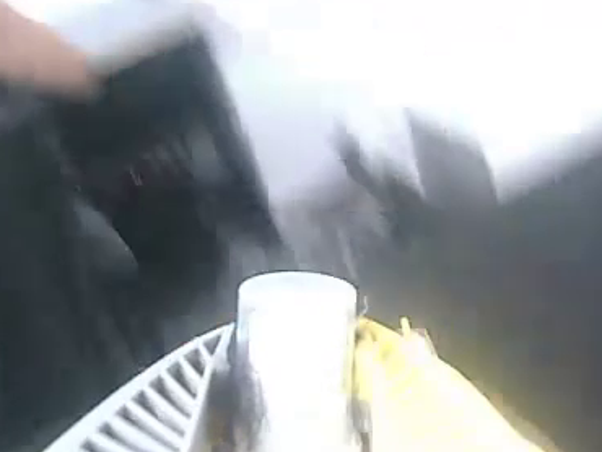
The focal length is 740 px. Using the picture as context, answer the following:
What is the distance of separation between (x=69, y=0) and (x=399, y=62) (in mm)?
1074

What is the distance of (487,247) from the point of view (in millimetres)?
618

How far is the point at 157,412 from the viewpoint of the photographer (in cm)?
10.7

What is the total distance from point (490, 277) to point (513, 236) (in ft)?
0.175

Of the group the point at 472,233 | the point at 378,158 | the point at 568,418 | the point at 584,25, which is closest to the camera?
the point at 568,418

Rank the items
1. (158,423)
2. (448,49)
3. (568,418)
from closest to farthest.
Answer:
1. (158,423)
2. (568,418)
3. (448,49)

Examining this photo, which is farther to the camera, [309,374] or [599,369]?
[599,369]

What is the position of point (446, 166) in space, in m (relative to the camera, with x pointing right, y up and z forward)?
(0.292, 0.119, 1.463)

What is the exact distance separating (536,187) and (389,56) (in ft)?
2.966

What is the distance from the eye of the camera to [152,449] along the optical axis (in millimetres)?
100

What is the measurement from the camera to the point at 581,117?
1.044 metres

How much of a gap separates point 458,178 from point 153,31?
885mm

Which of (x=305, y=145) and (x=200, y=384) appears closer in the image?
(x=200, y=384)

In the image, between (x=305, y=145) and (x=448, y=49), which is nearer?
(x=448, y=49)

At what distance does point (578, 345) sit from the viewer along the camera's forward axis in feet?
1.635

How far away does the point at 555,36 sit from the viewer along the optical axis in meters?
1.030

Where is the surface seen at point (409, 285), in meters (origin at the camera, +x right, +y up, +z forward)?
(0.090, -0.049, 0.611)

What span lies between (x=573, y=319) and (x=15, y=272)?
0.500 metres

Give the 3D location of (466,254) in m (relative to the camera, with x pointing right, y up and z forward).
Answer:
(0.140, -0.024, 0.622)

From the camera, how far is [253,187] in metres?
2.082

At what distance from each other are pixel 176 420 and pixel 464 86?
127.2 cm

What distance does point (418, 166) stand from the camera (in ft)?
5.120

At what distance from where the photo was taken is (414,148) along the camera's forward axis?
61.44 inches
